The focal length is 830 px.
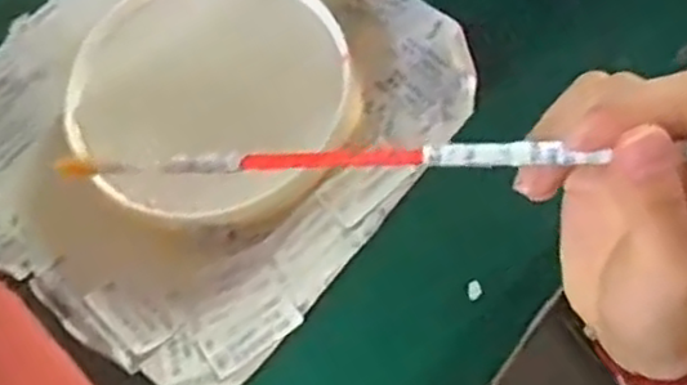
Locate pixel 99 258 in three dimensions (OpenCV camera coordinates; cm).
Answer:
(-9.9, 2.6, 34.8)

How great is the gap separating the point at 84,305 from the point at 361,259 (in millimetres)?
111

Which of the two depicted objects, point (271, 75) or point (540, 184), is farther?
point (271, 75)

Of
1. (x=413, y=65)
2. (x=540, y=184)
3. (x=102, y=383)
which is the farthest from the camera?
(x=413, y=65)

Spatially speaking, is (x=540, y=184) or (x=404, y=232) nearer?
(x=540, y=184)

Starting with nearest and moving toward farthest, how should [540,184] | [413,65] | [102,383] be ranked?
[540,184]
[102,383]
[413,65]

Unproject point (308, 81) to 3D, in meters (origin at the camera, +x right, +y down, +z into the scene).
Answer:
(-0.014, -0.047, 0.348)

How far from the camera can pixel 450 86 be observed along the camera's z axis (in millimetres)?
356

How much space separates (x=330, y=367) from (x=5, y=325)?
129 mm

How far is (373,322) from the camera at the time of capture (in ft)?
1.08

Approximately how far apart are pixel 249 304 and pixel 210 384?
0.110ft

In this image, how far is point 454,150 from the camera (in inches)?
9.93

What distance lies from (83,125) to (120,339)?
0.09 m

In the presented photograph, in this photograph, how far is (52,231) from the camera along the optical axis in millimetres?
356

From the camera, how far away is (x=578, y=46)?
0.40 metres

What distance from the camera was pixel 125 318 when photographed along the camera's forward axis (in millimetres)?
337

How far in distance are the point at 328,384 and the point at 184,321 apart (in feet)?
0.20

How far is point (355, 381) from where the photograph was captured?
0.32m

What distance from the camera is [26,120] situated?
0.38 metres

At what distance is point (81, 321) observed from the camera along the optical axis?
0.34m

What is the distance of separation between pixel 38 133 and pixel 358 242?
0.508 feet

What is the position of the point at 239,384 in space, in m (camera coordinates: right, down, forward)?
(-0.039, 0.071, 0.318)

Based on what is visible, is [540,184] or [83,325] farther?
[83,325]
